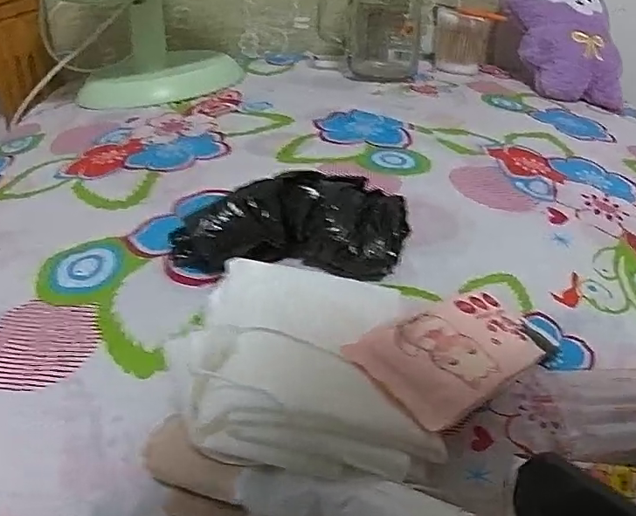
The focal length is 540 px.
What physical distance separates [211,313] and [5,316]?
0.372ft

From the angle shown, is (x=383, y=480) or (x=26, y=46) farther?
(x=26, y=46)

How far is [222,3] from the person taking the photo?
59.4 cm

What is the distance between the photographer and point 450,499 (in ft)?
0.46

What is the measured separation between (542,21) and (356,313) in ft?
1.71

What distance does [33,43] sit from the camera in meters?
0.54

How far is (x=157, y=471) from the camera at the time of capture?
13.9cm

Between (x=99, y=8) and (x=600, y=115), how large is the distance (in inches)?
22.68

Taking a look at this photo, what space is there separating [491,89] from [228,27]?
312 mm

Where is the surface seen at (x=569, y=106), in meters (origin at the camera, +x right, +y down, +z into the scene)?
(0.267, -0.175, 0.525)

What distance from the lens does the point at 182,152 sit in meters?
0.36

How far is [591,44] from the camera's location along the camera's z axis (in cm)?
52.2

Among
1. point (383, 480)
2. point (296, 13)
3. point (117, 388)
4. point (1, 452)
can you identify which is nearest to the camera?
point (383, 480)

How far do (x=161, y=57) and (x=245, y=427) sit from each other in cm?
47.4

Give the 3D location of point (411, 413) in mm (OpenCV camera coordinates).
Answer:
(26, 42, 143)

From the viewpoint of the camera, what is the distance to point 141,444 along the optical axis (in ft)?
0.51

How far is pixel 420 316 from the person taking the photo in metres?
0.18

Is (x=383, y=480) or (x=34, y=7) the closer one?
(x=383, y=480)

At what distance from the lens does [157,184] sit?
31.7cm

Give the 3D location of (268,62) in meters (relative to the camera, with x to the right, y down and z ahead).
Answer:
(-0.055, -0.232, 0.602)

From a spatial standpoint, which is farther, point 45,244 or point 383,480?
point 45,244

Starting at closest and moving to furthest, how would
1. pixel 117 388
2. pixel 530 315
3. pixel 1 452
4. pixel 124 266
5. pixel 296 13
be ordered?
pixel 1 452, pixel 117 388, pixel 530 315, pixel 124 266, pixel 296 13
